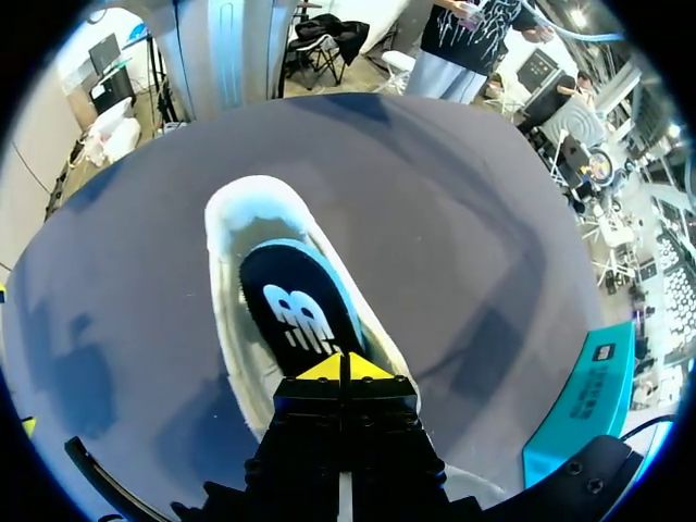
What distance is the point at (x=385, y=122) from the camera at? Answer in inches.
11.8
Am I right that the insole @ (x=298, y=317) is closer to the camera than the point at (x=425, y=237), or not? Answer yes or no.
Yes.
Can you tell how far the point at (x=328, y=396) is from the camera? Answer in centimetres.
6.6
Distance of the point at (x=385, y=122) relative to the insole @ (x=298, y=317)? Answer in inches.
12.6
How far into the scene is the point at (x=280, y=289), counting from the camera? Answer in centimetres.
10.7
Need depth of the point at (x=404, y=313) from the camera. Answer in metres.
0.210
